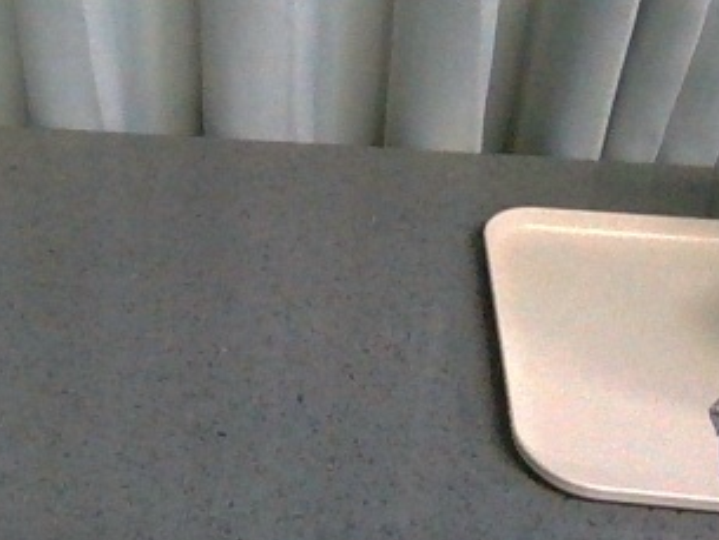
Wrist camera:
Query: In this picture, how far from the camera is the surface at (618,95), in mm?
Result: Around 662 mm.
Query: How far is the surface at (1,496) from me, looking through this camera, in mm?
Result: Around 385 mm.
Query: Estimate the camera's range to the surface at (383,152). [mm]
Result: It's roughly 686 mm from the lens.
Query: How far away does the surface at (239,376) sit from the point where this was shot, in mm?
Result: Roughly 461 mm from the viewpoint.
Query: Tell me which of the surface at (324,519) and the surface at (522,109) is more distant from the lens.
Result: The surface at (522,109), it's more distant.
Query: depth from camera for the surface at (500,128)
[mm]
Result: 704 mm.
